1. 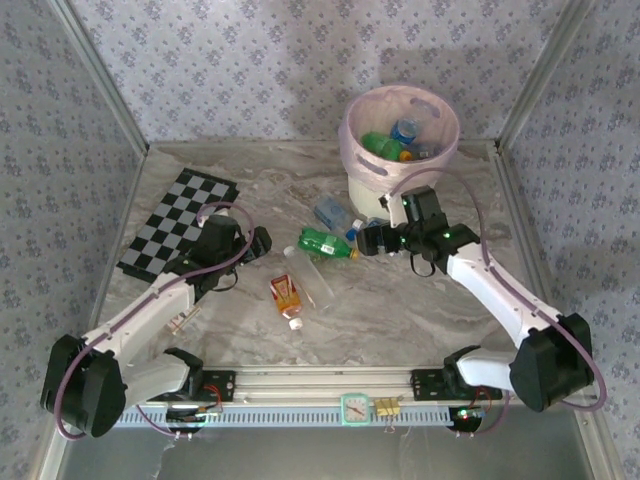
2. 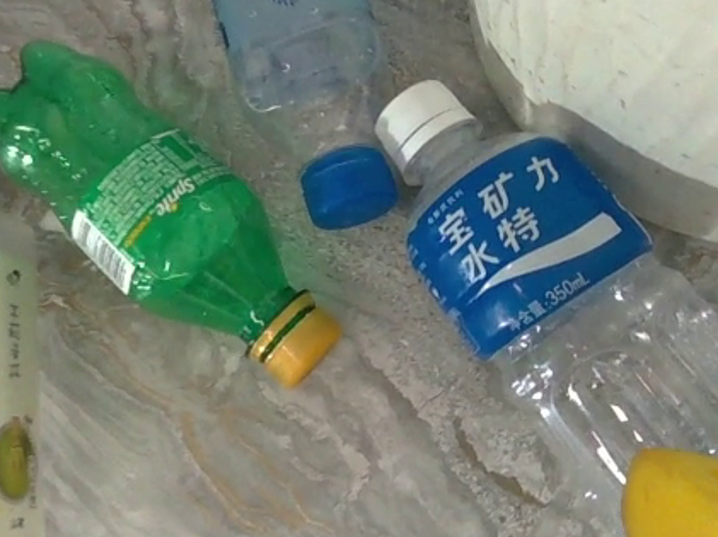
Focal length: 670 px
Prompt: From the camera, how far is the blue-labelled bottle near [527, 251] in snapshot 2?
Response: I'd estimate 19.1 cm.

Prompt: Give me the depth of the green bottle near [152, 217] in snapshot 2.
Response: Somewhere near 21.7 cm.

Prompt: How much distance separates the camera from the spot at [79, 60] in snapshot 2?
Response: It's 24.6 cm away.

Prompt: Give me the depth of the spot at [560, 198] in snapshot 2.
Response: Somewhere near 19.5 cm.

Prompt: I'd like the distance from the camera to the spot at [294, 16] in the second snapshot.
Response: Roughly 22.7 cm.

